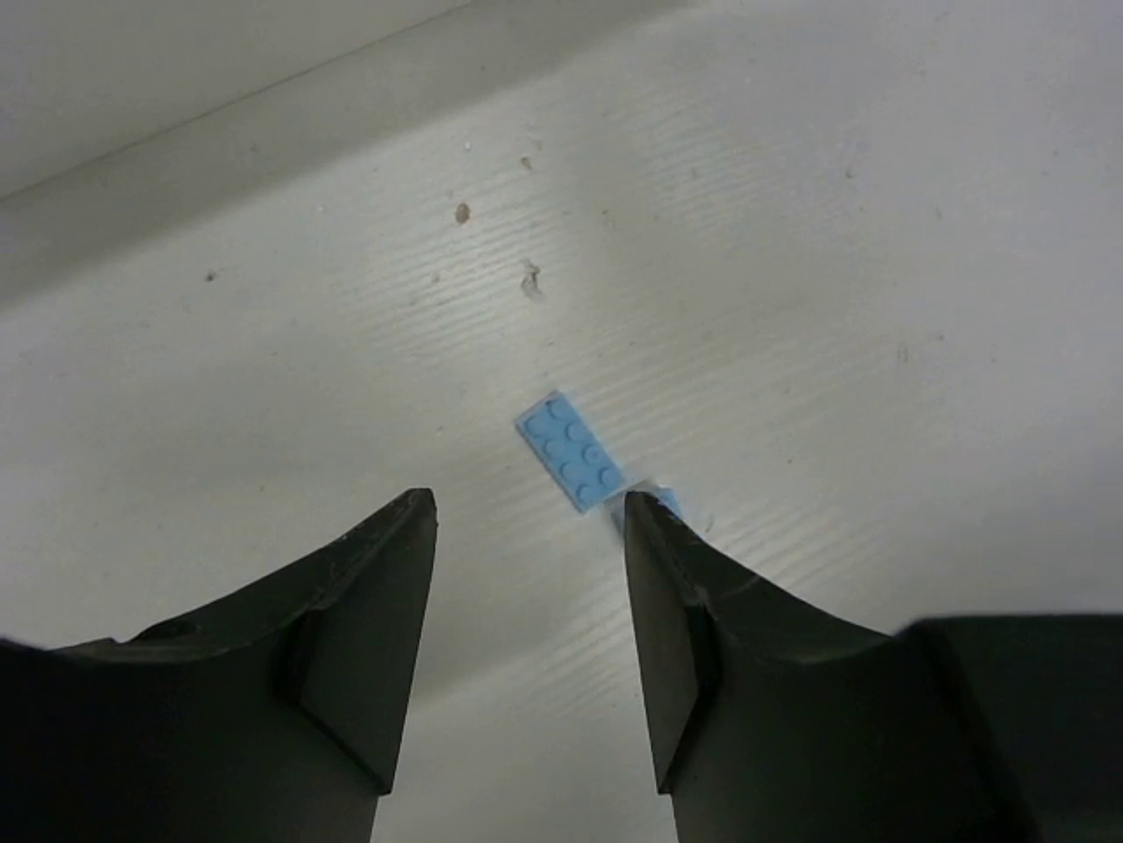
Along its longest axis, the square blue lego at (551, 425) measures 3.3 centimeters.
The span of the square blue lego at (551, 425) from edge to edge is 1.5 centimeters.
